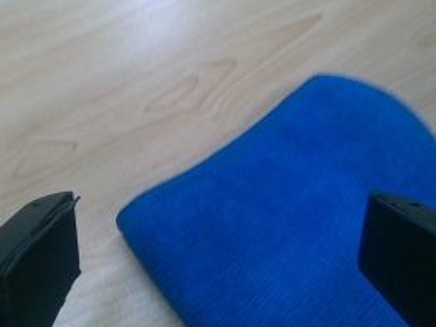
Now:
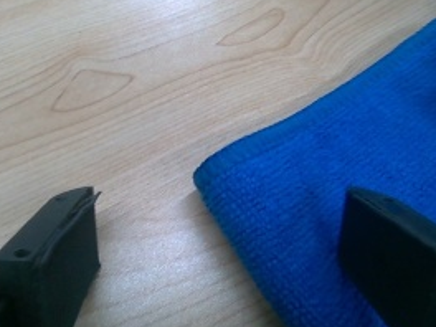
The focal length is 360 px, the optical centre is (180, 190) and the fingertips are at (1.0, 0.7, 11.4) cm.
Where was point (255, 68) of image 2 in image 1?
[173, 128]
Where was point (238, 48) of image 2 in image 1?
[160, 113]
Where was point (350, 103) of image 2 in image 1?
[243, 152]
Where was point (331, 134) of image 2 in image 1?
[226, 177]
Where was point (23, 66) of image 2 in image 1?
out of view
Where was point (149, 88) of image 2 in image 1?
[89, 152]
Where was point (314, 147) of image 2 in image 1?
[212, 191]
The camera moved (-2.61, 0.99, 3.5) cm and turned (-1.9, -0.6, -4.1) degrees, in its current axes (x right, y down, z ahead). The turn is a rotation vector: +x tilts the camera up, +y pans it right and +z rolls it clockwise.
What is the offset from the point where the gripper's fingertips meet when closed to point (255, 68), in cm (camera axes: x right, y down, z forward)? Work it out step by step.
In image 1: (173, 128)
Lens distortion: small
Without the rotation = (173, 128) rotated by (1.9, 0.6, 4.1) degrees = (182, 115)
Shift in x = 182 − 255 = -73 px
Pixels from centre = 182 − 180 = 2 px
Depth = (focal length × move right − pixels from centre × move ahead) ÷ shift = (360 × (-2.61) − 2 × 3.5) ÷ (-73) = (-939.6 − 7) ÷ (-73) = -946.6 ÷ (-73) = 13.0 cm
Right of the camera = (x − centre x) × depth ÷ focal length = (255 − 180) × 13.0 ÷ 360 = 2.7 cm
Down from the camera = (y − centre y) × depth ÷ focal length = (68 − 190) × 13.0 ÷ 360 = -4.4 cm
From the fingertips = (right, down, depth) − fingertips = (2.7, -4.4, 13.0) − (1.0, 0.7, 11.4) = (1.7, -5.1, 1.6) cm
Would the fingertips close on that exact spot? no
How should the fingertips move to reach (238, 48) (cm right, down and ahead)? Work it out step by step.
In image 1: (160, 113)
Lens distortion: small
Without the rotation = (160, 113) rotated by (1.9, 0.6, 4.1) degrees = (170, 99)
Shift in x = 170 − 238 = -68 px
Pixels from centre = 170 − 180 = -10 px
Depth = (focal length × move right − pixels from centre × move ahead) ÷ shift = (360 × (-2.61) − (-10) × 3.5) ÷ (-68) = (-939.6 − (-35)) ÷ (-68) = -904.6 ÷ (-68) = 13.3 cm
Right of the camera = (x − centre x) × depth ÷ focal length = (238 − 180) × 13.3 ÷ 360 = 2.1 cm
Down from the camera = (y − centre y) × depth ÷ focal length = (48 − 190) × 13.3 ÷ 360 = -5.2 cm
From the fingertips = (right, down, depth) − fingertips = (2.1, -5.2, 13.3) − (1.0, 0.7, 11.4) = (1.1, -5.9, 1.9) cm
Would the fingertips close on that exact spot? no
